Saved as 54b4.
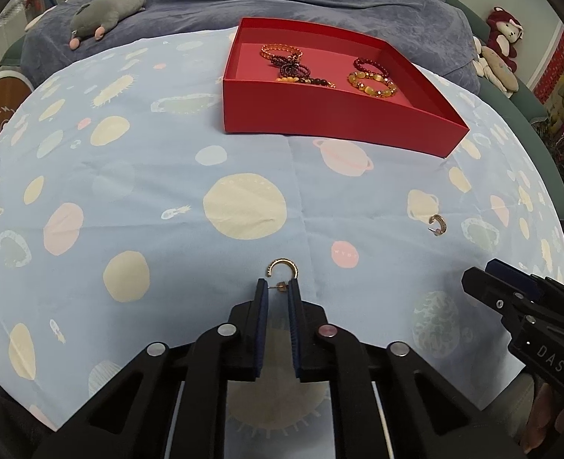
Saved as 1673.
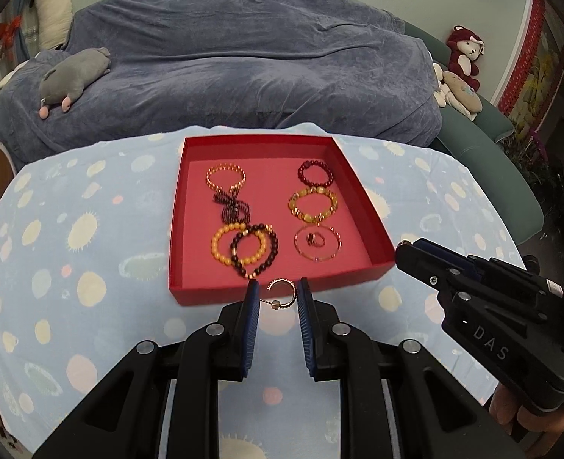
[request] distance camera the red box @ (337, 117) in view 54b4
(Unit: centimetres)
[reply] It's roughly 16.6 centimeters from the lens.
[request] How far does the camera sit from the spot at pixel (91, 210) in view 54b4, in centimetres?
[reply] I'd say 13.0 centimeters.
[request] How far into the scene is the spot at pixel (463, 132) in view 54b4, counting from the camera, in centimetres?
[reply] It's 17.2 centimeters away.
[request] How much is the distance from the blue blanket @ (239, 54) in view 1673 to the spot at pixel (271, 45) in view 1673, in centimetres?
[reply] Looks like 16.4 centimeters.
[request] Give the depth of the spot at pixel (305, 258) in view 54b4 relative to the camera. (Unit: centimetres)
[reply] Close to 13.8 centimeters.
